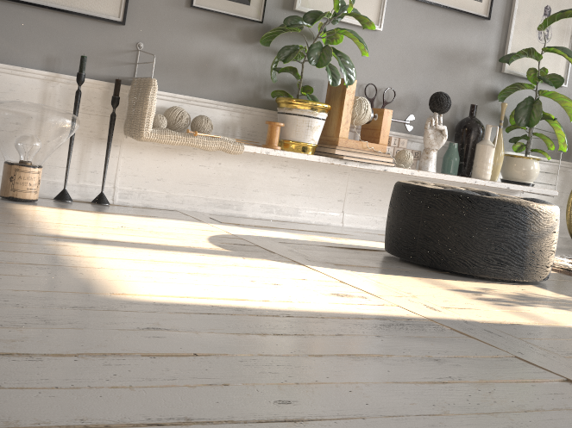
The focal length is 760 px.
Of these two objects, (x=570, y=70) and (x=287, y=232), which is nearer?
(x=287, y=232)

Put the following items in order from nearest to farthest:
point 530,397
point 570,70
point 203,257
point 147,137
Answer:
point 530,397, point 203,257, point 147,137, point 570,70

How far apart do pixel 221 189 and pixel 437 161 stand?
1468 mm

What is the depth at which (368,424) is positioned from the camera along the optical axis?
1.24 metres

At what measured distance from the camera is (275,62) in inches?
157

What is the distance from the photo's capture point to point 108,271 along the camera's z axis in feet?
6.94

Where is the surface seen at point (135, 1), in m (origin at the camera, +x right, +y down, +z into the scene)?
(-0.75, -1.06, 3.73)

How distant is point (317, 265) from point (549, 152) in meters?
2.99

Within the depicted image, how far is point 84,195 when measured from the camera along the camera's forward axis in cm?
375

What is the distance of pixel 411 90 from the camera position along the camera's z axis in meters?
4.59

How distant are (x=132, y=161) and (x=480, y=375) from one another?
258cm

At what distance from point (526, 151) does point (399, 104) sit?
920 millimetres

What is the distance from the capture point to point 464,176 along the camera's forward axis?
4.64 meters

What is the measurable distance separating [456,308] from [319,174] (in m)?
2.09

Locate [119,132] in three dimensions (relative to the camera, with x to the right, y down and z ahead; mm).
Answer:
(-835, -411, 3796)

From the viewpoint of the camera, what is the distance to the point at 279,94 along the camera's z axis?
4.04 metres

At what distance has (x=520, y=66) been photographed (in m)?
4.95

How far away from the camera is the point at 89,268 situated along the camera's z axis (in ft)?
6.96

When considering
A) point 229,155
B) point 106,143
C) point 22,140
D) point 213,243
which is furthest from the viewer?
point 229,155

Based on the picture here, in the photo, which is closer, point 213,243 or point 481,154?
point 213,243

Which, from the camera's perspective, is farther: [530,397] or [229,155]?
[229,155]

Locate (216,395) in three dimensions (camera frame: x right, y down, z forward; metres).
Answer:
(-0.11, 0.29, 1.26)

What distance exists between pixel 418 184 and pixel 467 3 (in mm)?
1934
